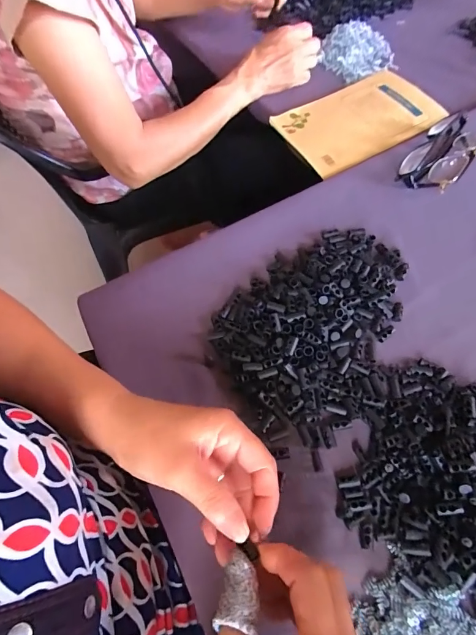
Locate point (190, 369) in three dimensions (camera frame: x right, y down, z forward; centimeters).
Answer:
(-4.7, 5.2, 35.3)

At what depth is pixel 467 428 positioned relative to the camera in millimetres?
299

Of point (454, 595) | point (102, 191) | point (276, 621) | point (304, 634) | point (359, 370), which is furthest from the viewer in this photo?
point (102, 191)

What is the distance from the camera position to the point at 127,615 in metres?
0.24

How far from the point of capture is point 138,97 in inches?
24.58

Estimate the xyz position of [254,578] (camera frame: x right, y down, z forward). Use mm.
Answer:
(10, 156, 212)

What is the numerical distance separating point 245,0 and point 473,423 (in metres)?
0.73

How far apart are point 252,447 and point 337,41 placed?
68.1cm

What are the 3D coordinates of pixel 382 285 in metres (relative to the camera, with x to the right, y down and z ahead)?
(0.147, -0.032, 0.372)

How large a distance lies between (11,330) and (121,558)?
197 millimetres

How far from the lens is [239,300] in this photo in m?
0.38

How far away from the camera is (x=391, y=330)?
0.35 metres

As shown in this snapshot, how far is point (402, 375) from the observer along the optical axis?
33.5 centimetres

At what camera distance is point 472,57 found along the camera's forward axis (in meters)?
0.60

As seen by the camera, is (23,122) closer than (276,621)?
No

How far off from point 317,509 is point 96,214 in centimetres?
67.6

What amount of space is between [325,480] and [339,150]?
1.356 feet

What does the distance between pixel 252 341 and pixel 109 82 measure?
377 millimetres

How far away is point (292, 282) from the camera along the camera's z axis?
36.3 cm

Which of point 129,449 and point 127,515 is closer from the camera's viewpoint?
point 129,449

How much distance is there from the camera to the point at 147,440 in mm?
232

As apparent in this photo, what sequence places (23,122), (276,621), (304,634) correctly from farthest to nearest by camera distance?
(23,122) > (276,621) > (304,634)

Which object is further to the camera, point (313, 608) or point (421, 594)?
point (421, 594)
